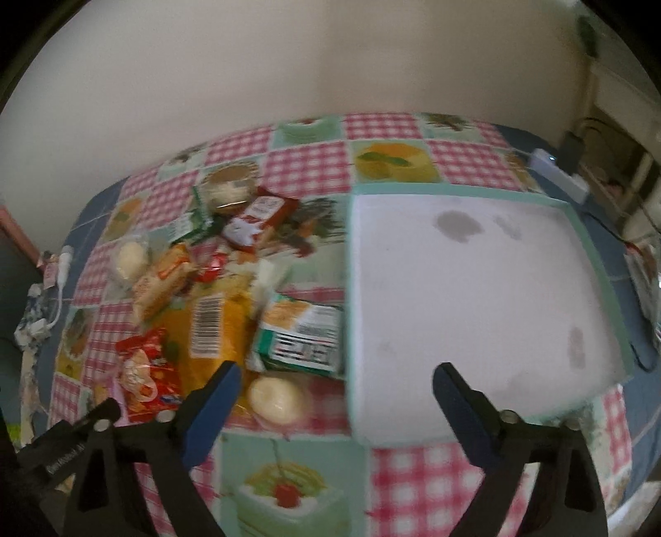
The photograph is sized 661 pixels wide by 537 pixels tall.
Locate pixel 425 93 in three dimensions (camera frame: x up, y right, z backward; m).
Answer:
(0.373, 0.170, -0.349)

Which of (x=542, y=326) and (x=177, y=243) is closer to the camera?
(x=542, y=326)

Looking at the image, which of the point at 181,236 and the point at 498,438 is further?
the point at 181,236

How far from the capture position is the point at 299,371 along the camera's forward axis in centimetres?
16.9

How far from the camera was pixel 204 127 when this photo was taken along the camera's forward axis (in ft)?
1.315

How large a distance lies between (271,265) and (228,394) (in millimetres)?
148

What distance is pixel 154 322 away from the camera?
0.227 m

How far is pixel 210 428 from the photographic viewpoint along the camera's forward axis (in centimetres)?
7.5

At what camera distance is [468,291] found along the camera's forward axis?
8.00 inches

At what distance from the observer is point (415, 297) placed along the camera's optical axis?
20.7 centimetres

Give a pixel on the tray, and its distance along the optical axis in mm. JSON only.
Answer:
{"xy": [475, 289], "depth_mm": 203}

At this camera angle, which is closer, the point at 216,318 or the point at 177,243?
the point at 216,318

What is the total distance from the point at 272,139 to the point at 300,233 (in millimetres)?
225

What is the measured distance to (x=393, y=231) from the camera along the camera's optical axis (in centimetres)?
24.4

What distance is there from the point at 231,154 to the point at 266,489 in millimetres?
454

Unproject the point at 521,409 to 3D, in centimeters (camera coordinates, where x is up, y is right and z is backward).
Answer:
(-9.4, 14.8, -14.6)

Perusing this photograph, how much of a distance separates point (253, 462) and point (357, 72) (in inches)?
21.96

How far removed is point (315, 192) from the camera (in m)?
0.291
